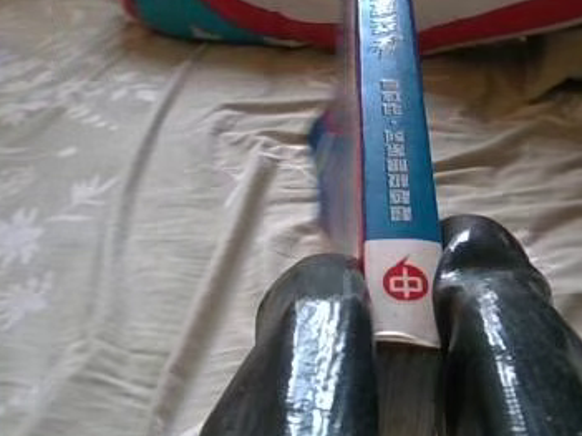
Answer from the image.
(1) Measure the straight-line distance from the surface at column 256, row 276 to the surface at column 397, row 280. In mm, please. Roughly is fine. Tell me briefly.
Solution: Estimated: 555 millimeters.
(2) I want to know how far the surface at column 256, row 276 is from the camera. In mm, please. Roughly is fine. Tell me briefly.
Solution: Roughly 638 millimeters.
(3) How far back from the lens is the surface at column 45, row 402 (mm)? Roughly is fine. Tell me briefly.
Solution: Somewhere near 544 millimeters.
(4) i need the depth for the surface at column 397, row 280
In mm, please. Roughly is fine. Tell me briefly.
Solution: Close to 87 millimeters.
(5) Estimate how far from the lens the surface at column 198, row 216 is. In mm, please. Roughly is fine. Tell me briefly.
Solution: Estimated at 729 millimeters.
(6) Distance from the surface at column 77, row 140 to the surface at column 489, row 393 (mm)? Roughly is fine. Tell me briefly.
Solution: 895 millimeters or so.
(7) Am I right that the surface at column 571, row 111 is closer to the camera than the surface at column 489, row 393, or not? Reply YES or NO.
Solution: NO
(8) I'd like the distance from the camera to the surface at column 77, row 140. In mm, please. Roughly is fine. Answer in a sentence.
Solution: It's 900 millimeters away.
